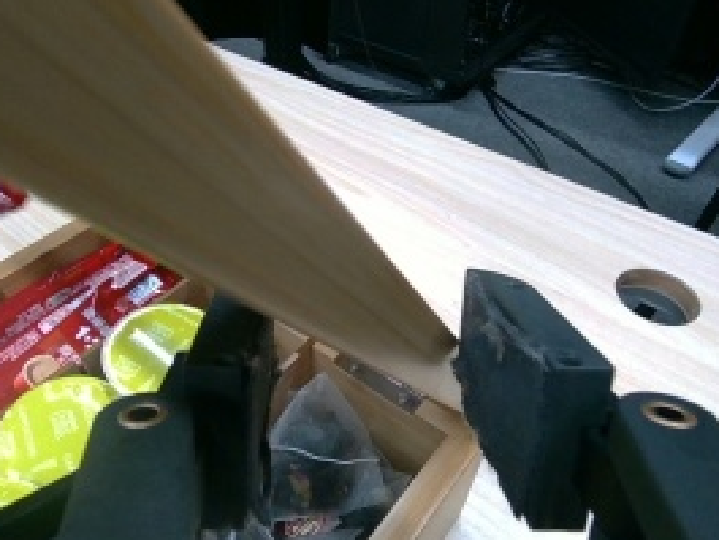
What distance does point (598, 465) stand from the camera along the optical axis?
2.82 inches

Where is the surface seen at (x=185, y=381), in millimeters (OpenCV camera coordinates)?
(-22, 14, 72)

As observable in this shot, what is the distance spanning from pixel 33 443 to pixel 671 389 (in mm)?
316

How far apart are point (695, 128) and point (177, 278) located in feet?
5.93

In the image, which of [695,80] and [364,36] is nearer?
[364,36]

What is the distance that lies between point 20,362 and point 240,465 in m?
0.20

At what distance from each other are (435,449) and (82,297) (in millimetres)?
165

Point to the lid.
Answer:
[93, 128]

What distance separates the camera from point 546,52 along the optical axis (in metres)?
2.09

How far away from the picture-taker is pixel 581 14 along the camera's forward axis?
189.4 centimetres

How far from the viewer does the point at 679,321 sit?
37.5 cm

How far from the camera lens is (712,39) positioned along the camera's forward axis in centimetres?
182.8

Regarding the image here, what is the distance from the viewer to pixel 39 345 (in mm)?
238

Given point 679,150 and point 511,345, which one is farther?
point 679,150

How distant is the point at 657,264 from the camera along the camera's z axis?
407 millimetres

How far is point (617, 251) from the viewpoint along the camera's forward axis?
41.6 cm

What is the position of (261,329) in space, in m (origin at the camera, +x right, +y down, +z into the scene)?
(-0.014, 0.008, 0.083)

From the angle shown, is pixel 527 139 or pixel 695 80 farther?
pixel 695 80
